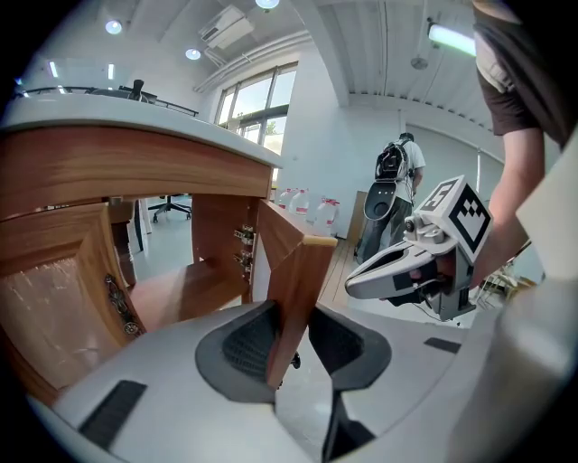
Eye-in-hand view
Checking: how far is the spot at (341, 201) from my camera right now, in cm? 243.9
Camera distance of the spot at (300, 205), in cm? 198.8
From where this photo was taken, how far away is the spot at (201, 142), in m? 0.145
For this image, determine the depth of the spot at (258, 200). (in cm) 32.2
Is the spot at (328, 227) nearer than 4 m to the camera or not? Yes.
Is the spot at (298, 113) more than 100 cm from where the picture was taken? Yes.
